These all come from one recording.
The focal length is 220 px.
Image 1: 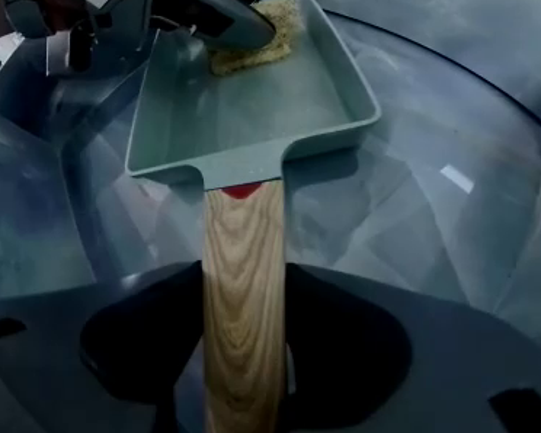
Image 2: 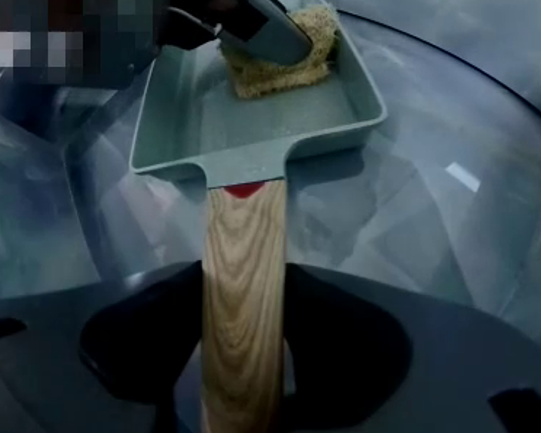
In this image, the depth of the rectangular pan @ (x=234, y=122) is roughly 0.158 meters.
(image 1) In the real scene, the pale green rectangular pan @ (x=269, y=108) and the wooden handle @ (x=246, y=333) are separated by 0.147 meters, point to point.
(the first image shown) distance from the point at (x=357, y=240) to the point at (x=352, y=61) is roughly 0.109 meters
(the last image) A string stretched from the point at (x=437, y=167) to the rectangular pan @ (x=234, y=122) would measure 0.147 meters.
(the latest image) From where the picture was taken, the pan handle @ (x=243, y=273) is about 0.098 meters away.
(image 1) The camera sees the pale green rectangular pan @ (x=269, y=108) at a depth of 0.155 meters.
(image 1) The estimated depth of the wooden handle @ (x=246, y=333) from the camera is 0.088 meters.
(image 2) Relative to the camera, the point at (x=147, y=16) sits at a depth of 0.057 meters.
